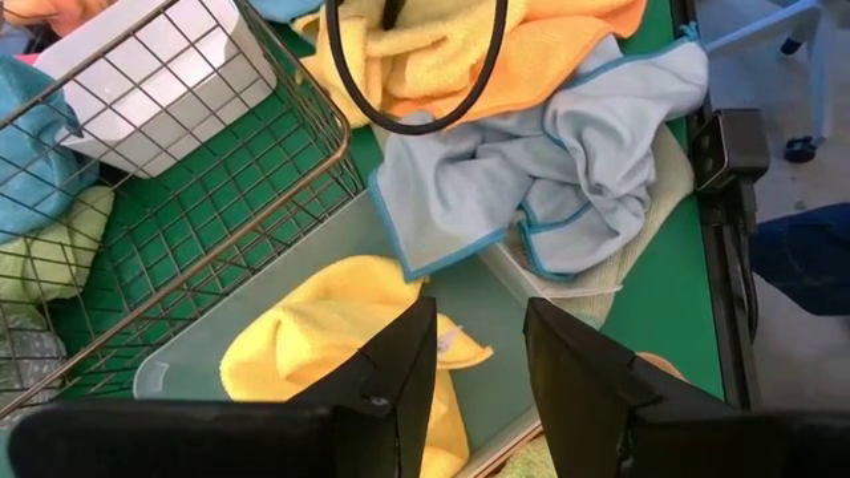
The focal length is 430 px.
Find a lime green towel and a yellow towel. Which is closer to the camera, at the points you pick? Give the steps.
Lime green towel: at (45, 259), depth ≈ 38.5 cm
Yellow towel: at (347, 303), depth ≈ 26.7 cm
Compare the depths: 26.7 < 38.5
Closer to the camera: yellow towel
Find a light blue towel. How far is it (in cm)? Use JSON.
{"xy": [553, 159], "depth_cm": 33.6}
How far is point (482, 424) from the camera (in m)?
0.30
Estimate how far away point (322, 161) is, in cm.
40.7
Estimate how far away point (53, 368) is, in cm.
35.3
